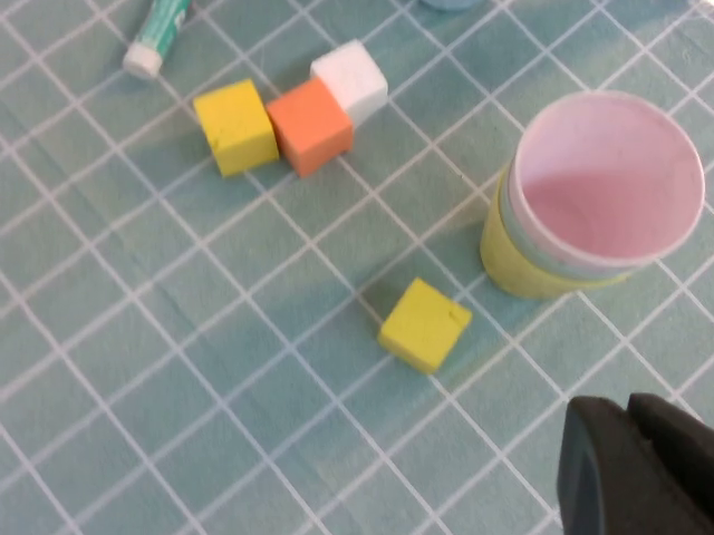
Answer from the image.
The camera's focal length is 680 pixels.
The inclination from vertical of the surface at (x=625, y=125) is 9°.
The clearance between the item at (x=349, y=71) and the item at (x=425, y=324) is 104 mm.
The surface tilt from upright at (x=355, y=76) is 86°.
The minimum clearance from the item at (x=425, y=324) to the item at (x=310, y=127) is 89 mm.
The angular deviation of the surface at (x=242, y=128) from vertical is 89°.
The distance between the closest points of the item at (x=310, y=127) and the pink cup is 88 mm.
